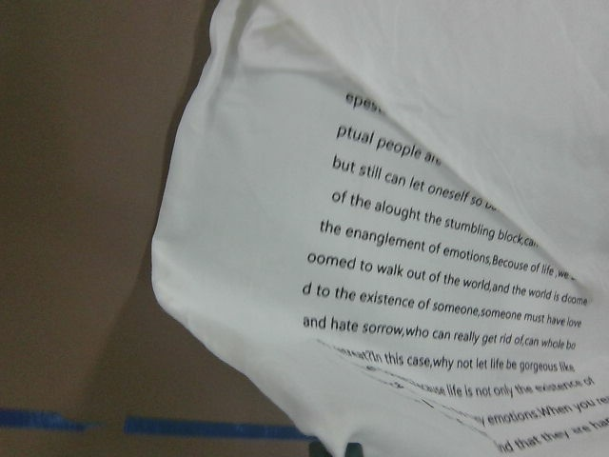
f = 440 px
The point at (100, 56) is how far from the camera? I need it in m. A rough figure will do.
0.23m

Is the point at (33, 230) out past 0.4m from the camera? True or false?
False

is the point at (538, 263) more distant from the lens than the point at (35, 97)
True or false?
True

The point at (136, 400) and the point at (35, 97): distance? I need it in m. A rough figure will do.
0.17m

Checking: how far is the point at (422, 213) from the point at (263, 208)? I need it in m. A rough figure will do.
0.10m

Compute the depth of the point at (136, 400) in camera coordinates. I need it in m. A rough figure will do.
0.25m

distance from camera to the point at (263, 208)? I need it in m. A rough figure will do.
0.26m

